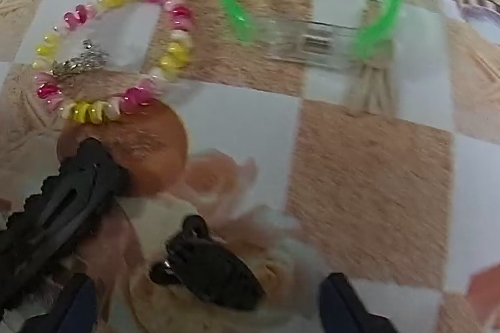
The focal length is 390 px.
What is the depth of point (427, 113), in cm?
13.7
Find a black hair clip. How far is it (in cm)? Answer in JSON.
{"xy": [201, 264], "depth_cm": 11.7}
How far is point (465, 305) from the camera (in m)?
0.117
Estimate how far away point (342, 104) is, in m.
0.141
